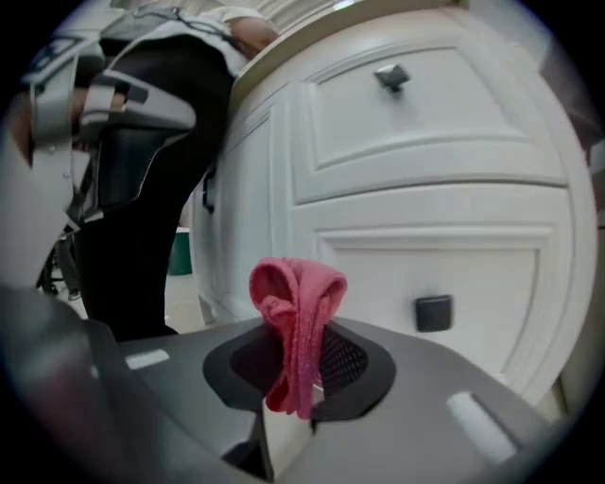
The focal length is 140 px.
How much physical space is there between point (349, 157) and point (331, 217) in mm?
62

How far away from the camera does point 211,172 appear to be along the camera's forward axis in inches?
13.52

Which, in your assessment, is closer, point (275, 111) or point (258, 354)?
point (258, 354)

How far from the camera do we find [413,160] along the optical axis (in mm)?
88

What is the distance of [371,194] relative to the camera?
11.3 cm

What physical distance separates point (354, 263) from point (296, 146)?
15.6 centimetres

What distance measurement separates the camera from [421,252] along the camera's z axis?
0.096 metres

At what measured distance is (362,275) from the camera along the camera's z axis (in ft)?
0.424

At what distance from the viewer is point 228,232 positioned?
29.1cm

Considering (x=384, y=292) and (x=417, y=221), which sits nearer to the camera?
(x=417, y=221)

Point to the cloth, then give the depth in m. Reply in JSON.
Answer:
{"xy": [295, 311], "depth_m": 0.079}

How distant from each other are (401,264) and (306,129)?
0.596 feet

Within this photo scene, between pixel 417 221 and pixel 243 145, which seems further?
pixel 243 145

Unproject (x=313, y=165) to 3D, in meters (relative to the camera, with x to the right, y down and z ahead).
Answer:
(0.011, -0.085, 0.148)

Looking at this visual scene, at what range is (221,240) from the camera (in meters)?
0.317

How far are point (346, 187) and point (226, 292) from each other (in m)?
0.354

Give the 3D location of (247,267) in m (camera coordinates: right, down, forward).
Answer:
(-0.104, 0.046, 0.252)

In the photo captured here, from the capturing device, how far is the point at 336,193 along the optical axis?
0.133 metres
